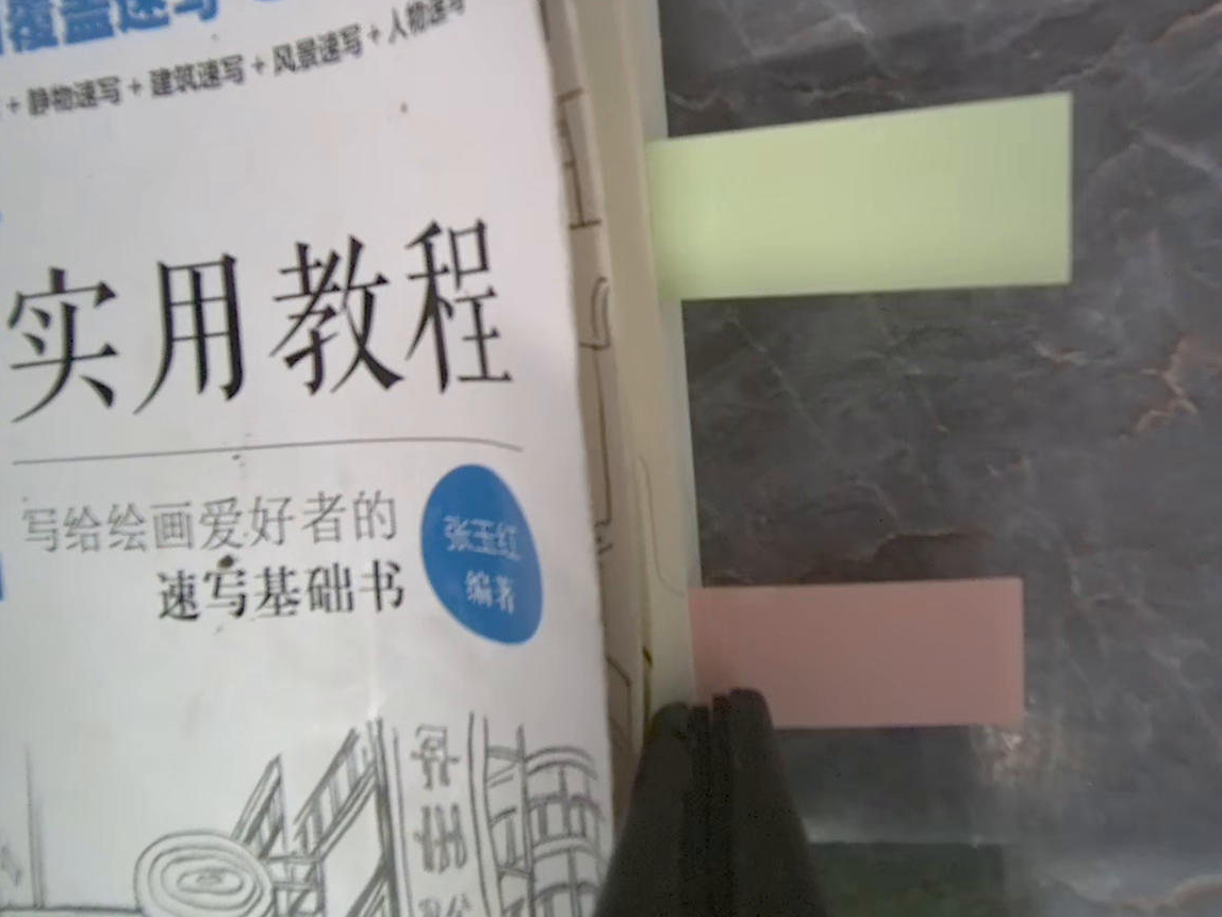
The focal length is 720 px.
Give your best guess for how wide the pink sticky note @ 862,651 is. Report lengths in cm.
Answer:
2.0 centimetres.
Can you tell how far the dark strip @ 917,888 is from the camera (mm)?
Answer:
108 millimetres.
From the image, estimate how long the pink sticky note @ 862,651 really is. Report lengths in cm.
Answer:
4.6 centimetres.
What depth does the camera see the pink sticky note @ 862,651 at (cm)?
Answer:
10.0 centimetres.
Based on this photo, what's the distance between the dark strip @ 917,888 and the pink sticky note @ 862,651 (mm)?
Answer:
39 millimetres.
